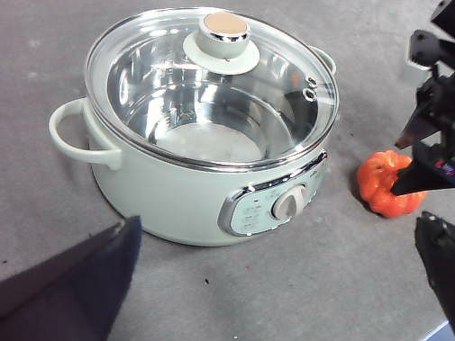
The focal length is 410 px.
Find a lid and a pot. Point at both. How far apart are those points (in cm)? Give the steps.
Lid: at (204, 87), depth ≈ 50.1 cm
Pot: at (208, 110), depth ≈ 52.4 cm
Offset in the image plane ≈ 2.6 cm
Depth offset = 52.4 - 50.1 = 2.3 cm
Distance = √(offset in the image plane² + depth offset²) = √(2.6² + 2.3²) = 3.5 cm
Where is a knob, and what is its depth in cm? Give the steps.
Location: (288, 206)
Edges: (271, 213), (303, 197)
Span in the image = √((303 - 271)² + (213 - 197)²) = 36 px
Real span ≈ 3.3 cm
Distance from the camera = focal length × real span / span in the image = 410 × 3.3 / 36 = 37.6 cm
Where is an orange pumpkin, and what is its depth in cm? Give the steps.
Location: (377, 175)
Edges: (374, 153), (403, 213)
Span in the image = √((403 - 374)² + (213 - 153)²) = 67 px
Real span ≈ 7.9 cm
Distance from the camera = focal length × real span / span in the image = 410 × 7.9 / 67 = 48.3 cm
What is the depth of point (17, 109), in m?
0.500
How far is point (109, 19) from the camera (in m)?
0.669
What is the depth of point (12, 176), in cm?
43.6
